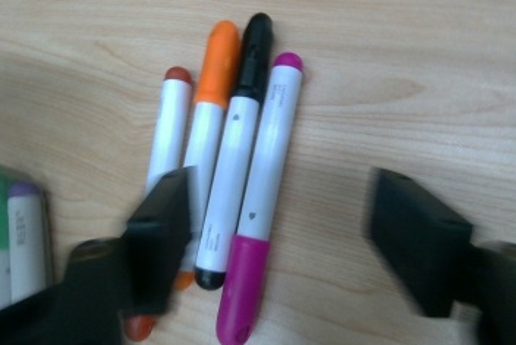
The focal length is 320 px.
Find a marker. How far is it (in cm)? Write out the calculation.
Pixel: (249, 244)
Endpoints: (245, 197), (277, 204)
Size in the image = sqrt((277 - 245)^2 + (204 - 197)^2) = 33 px
Physical size: about 1.4 cm
Depth = focal length * physical size / size in the image = 320 * 1.4 / 33 = 13.6 cm
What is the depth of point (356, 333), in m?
0.134
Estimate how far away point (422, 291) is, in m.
0.073
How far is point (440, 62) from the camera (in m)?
0.146
